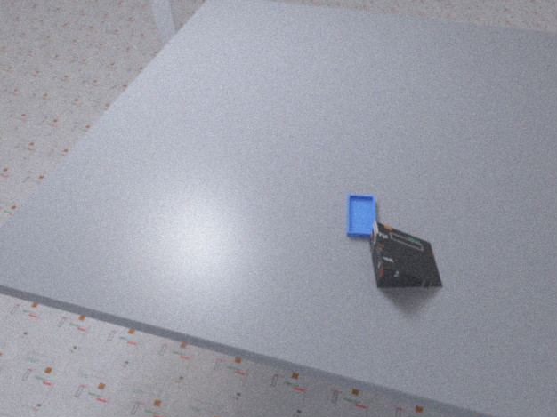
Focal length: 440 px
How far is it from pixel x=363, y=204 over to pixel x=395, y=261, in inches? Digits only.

6

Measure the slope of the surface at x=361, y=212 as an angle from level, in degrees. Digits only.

0

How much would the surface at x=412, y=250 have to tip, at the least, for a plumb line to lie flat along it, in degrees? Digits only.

60

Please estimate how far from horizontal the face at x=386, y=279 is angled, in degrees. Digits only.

90

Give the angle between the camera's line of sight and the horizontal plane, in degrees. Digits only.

48

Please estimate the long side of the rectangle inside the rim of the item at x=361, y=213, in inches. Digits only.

3

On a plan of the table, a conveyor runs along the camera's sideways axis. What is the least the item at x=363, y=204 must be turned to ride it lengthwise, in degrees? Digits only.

83

